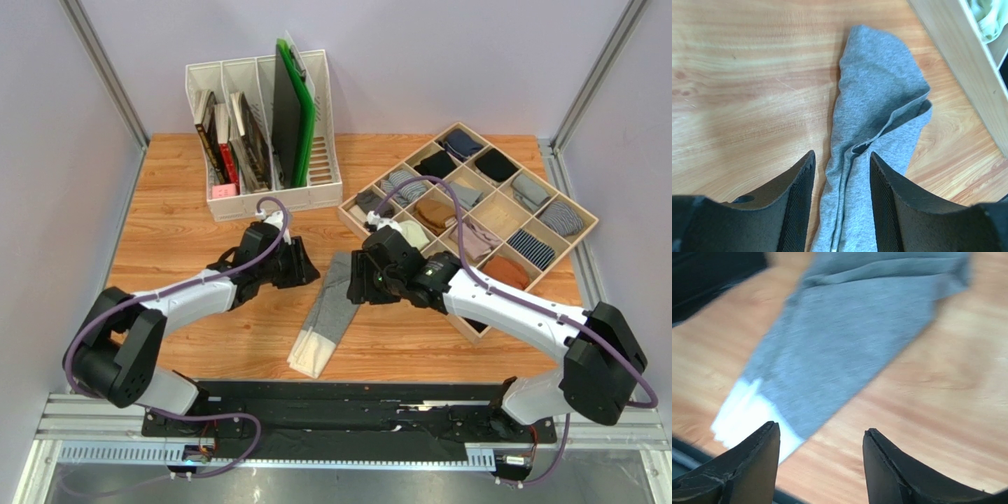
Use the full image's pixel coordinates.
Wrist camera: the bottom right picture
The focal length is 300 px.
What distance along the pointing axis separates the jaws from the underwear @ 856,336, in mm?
114 mm
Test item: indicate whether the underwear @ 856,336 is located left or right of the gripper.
right
